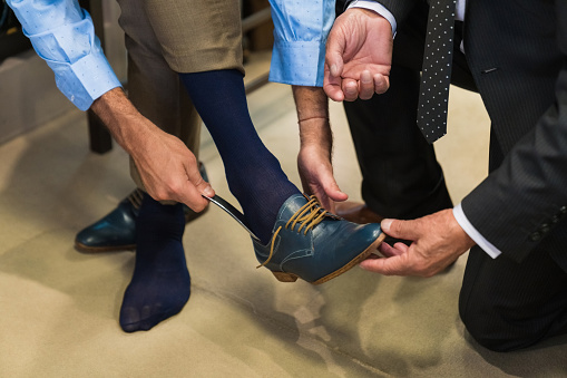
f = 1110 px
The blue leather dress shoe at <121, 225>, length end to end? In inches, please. about 11.1 in
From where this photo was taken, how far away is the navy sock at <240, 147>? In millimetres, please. about 1750 mm
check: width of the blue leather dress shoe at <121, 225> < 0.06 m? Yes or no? no
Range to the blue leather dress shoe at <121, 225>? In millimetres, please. about 2112 mm
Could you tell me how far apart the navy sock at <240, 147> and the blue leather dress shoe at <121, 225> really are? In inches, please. about 17.9 in
